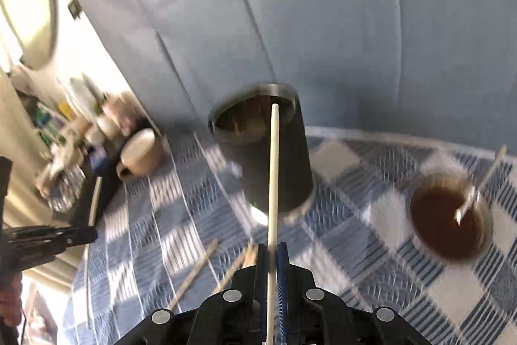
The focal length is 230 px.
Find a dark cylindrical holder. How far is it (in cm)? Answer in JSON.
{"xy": [239, 124], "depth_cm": 29.1}
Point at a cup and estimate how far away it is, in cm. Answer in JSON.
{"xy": [141, 154], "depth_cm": 43.5}
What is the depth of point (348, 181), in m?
0.349
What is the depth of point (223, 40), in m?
0.308
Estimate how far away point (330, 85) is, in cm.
32.9
